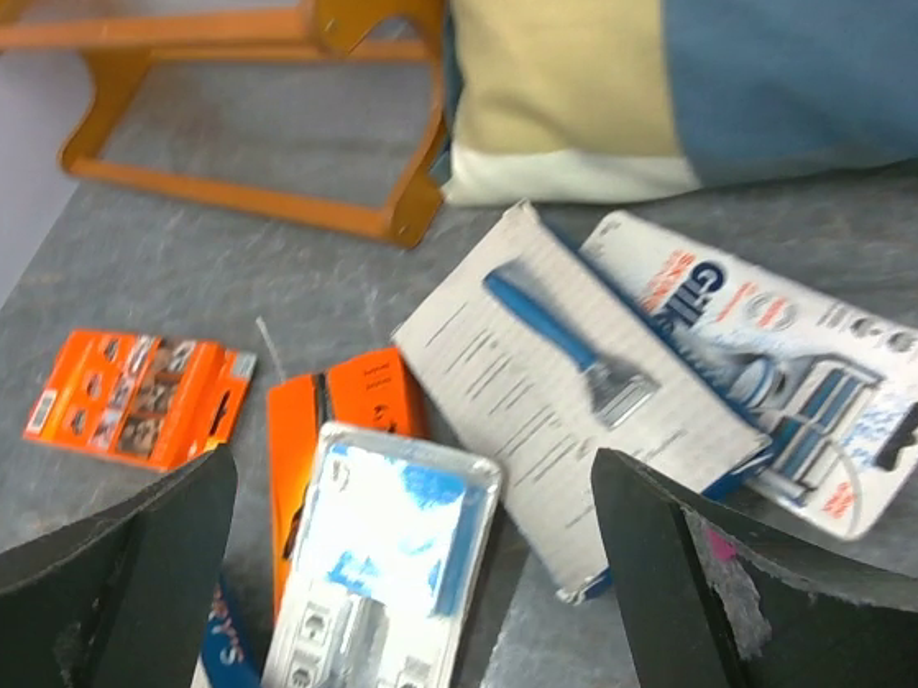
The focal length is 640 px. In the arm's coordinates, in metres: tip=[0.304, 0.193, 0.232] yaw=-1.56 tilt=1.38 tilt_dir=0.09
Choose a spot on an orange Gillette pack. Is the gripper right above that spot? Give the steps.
Orange Gillette pack: at (140, 399)
Going straight down, the gripper lands at: (572, 595)
Gap right in the picture ~ -0.305 m
Gap up in the picture ~ 0.164 m
Picture right, in the arm's axes = (cos(yaw), sin(yaw)) = (cos(-1.56), sin(-1.56)) = (0.011, -1.000)
Picture up, in the arm's axes = (-sin(yaw), cos(yaw)) = (1.000, 0.011)
Move = gap right * picture right + gap up * picture up = -0.305 * (0.011, -1.000) + 0.164 * (1.000, 0.011) = (0.161, 0.307) m
Goal = tip + move = (0.304, 0.193) + (0.161, 0.307) = (0.465, 0.500) m
Length of the move = sqrt(0.161**2 + 0.307**2) = 0.347 m
Lined up (within 0.02 m)? 0.347 >= 0.02, so no
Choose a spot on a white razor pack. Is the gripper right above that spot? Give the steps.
White razor pack: at (844, 386)
Going straight down, the gripper lands at: (572, 595)
Gap right in the picture ~ 0.136 m
Gap up in the picture ~ 0.084 m
Picture right, in the arm's axes = (cos(yaw), sin(yaw)) = (cos(-1.56), sin(-1.56)) = (0.011, -1.000)
Picture up, in the arm's axes = (-sin(yaw), cos(yaw)) = (1.000, 0.011)
Move = gap right * picture right + gap up * picture up = 0.136 * (0.011, -1.000) + 0.084 * (1.000, 0.011) = (0.085, -0.135) m
Goal = tip + move = (0.304, 0.193) + (0.085, -0.135) = (0.389, 0.058) m
Length of the move = sqrt(0.085**2 + (-0.135)**2) = 0.160 m
Lined up (within 0.02 m)? 0.160 >= 0.02, so no
